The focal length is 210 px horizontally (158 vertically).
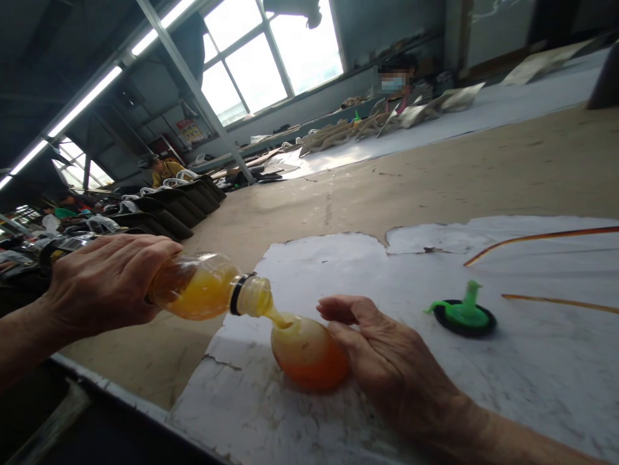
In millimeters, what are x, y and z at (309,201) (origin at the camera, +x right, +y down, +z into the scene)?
(-4, -119, 635)

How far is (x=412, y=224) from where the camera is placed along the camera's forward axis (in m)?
0.41

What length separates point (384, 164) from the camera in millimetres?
720

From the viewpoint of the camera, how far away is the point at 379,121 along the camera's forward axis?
1.36 meters

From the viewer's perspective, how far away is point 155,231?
1.766 feet

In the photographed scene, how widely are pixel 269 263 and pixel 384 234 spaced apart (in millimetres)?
212

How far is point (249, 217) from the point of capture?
660 millimetres

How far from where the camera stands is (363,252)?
371 millimetres

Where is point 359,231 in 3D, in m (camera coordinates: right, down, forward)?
(0.089, -0.003, 0.436)

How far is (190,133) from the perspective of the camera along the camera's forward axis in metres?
4.55

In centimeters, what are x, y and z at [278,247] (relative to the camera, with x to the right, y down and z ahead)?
(-6.7, 4.3, 44.5)

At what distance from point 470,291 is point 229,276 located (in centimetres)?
19.0

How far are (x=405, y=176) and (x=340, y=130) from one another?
97.9 centimetres

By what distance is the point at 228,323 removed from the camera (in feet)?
0.91

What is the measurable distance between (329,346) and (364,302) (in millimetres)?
57

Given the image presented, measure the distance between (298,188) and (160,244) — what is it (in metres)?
0.66

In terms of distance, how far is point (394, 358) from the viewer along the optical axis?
0.15 m
